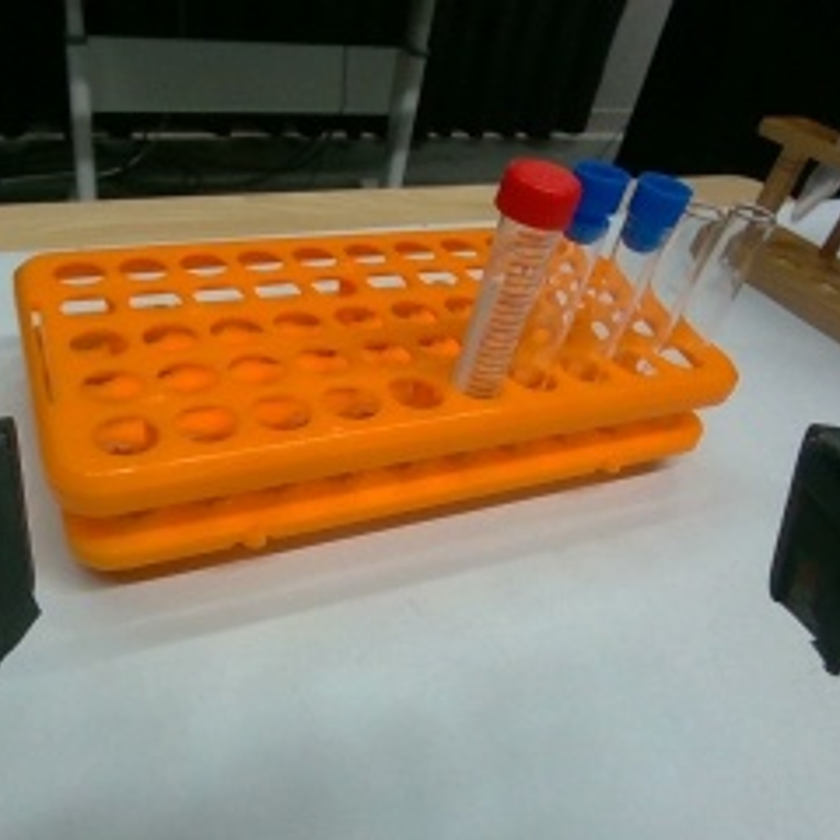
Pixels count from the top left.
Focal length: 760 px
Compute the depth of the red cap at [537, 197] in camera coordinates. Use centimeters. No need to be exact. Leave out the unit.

20

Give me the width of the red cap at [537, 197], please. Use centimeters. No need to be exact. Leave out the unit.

2

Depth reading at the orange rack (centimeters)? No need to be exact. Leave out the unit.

22

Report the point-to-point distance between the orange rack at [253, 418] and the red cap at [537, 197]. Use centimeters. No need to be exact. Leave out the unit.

10

